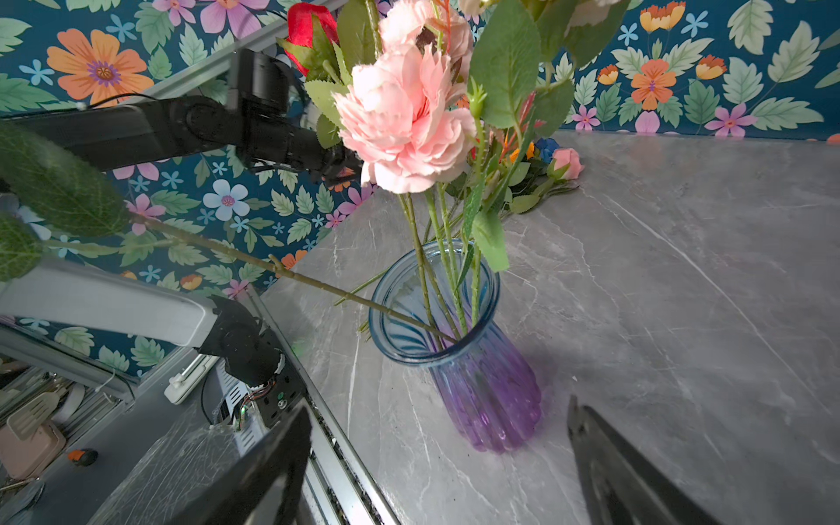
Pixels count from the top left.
As the wrist camera sees it, which direction, left or right, brings the gripper toward contact with the red rosebud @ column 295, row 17?
Left
Suppose a sound pulse were emitted from the camera. Which would it hit later, the red rosebud or the pink peony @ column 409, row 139?
The red rosebud
A list sorted from nearest to farthest from the camera puts the red rosebud before the pink peony. Is that order wrong or correct?
Wrong
